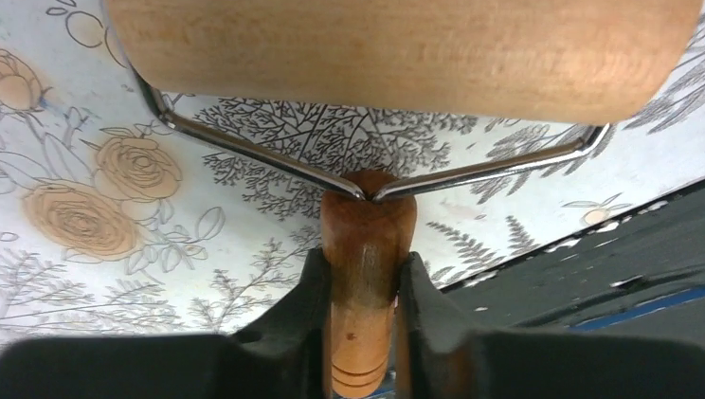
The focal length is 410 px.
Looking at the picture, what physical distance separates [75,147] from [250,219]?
0.195 feet

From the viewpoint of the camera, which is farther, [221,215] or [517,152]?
[221,215]

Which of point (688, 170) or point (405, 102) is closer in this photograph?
point (405, 102)

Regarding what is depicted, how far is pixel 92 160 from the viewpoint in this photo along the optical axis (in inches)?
5.43

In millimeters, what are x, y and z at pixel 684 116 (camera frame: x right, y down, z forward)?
(96, -24, 113)

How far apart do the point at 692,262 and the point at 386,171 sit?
12.9 centimetres

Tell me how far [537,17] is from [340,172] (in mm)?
81

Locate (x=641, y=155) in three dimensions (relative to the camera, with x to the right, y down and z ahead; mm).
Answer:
(90, -14, 123)

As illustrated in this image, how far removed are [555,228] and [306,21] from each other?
0.392ft

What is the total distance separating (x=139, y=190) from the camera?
5.73 inches

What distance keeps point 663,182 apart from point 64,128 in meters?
0.192

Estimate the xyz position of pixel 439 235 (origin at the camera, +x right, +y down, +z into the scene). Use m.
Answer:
(0.033, 0.014, 0.152)

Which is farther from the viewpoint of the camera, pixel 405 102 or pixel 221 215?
pixel 221 215

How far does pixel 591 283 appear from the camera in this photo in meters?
0.165

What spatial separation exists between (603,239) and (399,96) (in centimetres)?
11.6

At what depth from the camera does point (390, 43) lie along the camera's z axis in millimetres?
69

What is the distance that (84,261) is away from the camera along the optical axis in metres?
0.174

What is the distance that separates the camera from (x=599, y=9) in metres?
0.062

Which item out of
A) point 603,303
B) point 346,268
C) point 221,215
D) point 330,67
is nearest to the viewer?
point 330,67

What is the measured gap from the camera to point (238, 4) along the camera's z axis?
0.225 feet

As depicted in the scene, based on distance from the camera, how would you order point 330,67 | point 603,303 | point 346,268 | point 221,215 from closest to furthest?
1. point 330,67
2. point 346,268
3. point 221,215
4. point 603,303

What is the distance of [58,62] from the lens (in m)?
0.115

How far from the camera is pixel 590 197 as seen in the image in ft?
0.445
